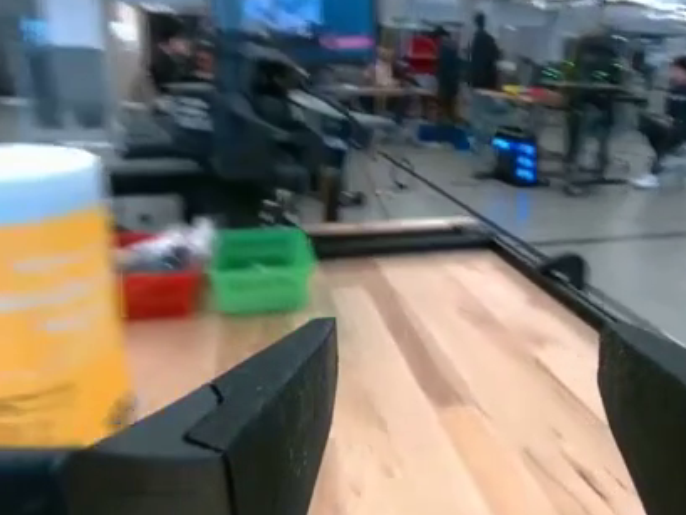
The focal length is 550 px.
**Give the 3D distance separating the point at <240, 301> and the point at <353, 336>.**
0.134 m

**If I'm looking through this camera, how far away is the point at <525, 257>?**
0.766 m

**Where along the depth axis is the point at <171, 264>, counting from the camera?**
0.641 m

